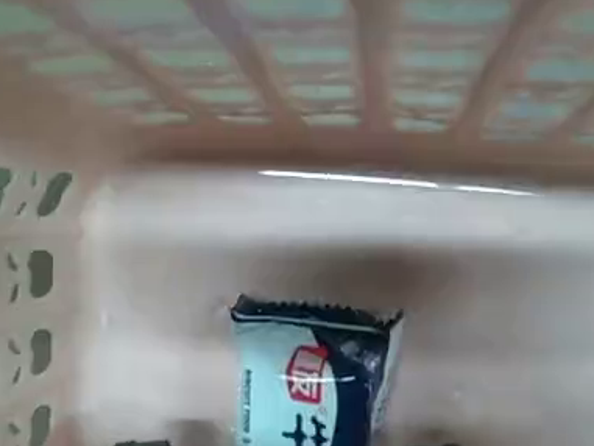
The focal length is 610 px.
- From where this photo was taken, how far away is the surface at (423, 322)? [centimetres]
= 17.4
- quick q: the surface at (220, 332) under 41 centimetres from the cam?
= Yes
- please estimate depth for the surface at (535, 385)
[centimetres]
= 17.0
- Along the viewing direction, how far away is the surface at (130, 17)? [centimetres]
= 8.6
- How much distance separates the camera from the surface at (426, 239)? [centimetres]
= 17.3
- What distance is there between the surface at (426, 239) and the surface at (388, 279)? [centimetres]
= 1.6
